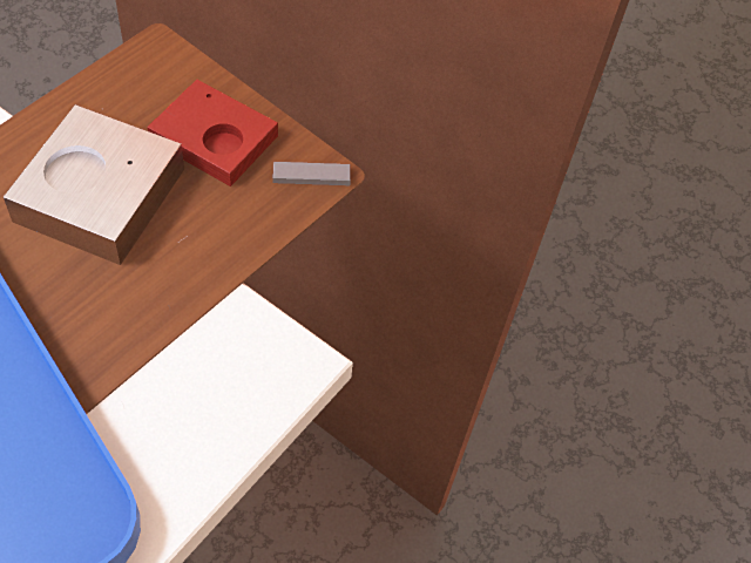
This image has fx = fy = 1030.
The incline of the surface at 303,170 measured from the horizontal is 0 deg.
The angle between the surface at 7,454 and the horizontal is 0 deg.
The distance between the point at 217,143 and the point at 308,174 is 0.08 meters.
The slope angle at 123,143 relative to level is 0 deg.
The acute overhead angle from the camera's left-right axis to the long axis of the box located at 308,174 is 1 deg.
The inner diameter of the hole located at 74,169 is 0.05 meters.
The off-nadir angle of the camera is 33 deg.
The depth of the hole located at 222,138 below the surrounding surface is 0.01 meters.
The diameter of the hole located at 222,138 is 0.03 meters.
